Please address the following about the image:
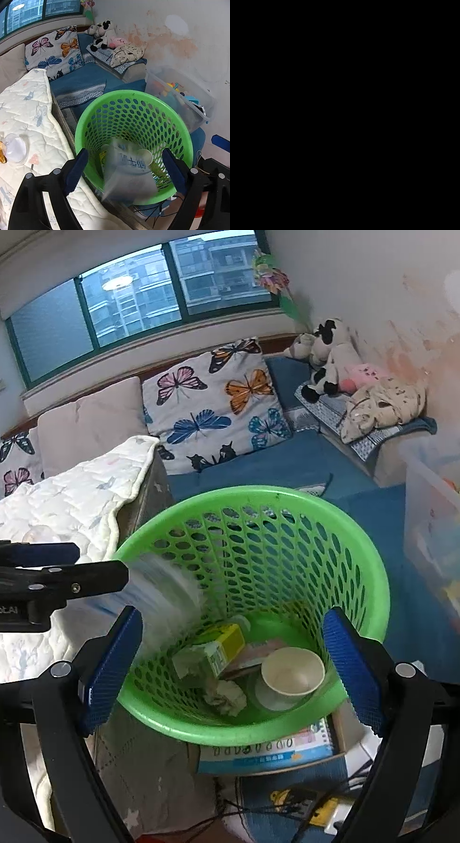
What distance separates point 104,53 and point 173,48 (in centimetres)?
62.2

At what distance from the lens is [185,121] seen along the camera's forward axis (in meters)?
0.486

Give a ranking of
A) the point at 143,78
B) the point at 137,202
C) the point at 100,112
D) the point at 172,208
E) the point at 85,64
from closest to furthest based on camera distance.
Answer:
the point at 137,202 < the point at 100,112 < the point at 172,208 < the point at 143,78 < the point at 85,64

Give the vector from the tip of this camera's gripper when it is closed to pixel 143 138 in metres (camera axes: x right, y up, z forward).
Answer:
(0.093, -0.045, 0.255)

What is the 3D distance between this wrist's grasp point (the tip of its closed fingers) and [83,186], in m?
0.093

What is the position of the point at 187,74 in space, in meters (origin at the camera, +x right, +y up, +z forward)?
(0.500, 0.294, 0.607)

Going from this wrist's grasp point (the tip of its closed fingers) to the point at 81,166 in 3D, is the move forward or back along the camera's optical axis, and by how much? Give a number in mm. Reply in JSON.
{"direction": "back", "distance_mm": 36}

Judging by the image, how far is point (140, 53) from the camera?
784mm

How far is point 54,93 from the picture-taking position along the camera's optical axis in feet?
2.413

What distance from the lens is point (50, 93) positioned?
0.886ft

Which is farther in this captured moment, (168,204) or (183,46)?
(183,46)

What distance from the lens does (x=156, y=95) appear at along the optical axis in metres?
0.561

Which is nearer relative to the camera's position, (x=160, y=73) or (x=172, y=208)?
(x=172, y=208)

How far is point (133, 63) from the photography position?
0.767 metres

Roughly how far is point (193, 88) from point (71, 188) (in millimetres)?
822

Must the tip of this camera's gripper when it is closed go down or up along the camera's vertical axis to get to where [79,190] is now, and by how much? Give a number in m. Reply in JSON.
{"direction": "down", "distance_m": 0.074}

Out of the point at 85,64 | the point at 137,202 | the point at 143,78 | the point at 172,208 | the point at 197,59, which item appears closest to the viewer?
the point at 137,202

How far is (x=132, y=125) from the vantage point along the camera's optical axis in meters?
0.374

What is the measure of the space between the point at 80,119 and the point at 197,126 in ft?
1.812

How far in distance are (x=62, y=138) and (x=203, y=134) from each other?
0.858 metres

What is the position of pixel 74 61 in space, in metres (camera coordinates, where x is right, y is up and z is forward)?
(-0.407, 0.529, 0.935)

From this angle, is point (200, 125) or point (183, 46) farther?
point (183, 46)

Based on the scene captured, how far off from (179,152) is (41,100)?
38.9 cm

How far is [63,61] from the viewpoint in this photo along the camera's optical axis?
33.54 inches

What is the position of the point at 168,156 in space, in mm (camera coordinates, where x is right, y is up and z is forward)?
(51, -40, 90)

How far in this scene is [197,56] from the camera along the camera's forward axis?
0.483 metres

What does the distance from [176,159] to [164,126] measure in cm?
23.6
